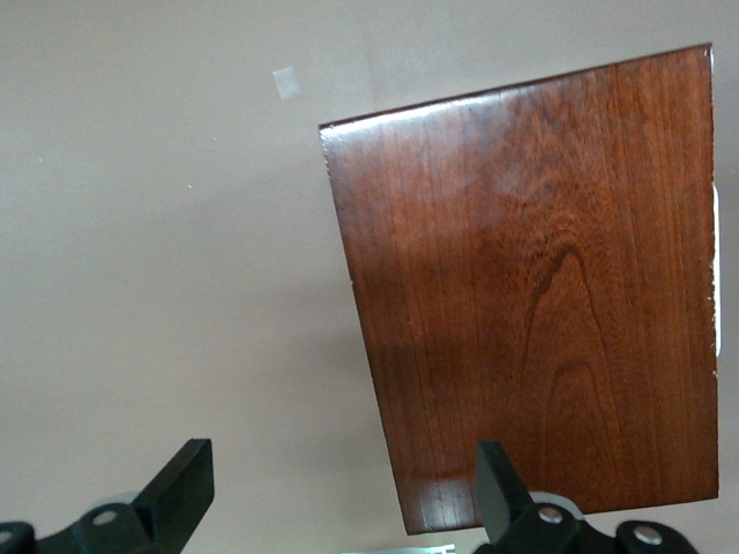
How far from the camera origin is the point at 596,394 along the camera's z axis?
340mm

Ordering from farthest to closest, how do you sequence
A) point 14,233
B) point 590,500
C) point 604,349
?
point 14,233 → point 590,500 → point 604,349

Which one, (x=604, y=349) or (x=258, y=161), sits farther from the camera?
(x=258, y=161)

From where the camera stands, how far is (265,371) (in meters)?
0.582

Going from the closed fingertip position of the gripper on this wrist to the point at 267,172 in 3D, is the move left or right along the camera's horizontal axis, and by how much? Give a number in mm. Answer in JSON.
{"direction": "left", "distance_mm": 112}

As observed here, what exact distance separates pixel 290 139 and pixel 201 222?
0.148 meters

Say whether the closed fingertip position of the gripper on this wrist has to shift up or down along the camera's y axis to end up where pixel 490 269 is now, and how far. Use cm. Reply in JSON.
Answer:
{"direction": "up", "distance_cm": 7.1}

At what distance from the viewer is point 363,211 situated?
31.5cm

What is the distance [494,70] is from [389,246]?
0.281 m

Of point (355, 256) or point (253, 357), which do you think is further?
point (253, 357)

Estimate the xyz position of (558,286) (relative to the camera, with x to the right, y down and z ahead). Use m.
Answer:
(0.133, 0.003, 0.320)

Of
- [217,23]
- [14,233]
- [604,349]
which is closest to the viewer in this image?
[604,349]

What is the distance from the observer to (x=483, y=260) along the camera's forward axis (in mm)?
319

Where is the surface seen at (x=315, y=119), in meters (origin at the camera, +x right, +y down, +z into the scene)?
(-0.064, -0.182, 0.500)

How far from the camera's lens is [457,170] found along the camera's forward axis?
30.5 centimetres

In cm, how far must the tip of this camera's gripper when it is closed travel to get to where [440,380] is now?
19.1

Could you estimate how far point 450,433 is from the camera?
1.165 feet

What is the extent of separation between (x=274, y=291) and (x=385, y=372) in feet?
0.833

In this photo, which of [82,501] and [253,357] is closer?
[253,357]

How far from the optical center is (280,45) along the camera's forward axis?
0.482m

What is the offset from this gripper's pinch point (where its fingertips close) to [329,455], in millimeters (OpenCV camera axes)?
(-49, 174, 444)

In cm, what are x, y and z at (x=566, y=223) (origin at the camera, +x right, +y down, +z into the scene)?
(13.4, -4.1, 30.9)

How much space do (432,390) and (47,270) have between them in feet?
1.705

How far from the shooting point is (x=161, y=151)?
51.9cm

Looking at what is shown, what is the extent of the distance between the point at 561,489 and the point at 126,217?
548 mm

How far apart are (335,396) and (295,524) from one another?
217 mm

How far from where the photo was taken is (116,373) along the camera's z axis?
0.597 m
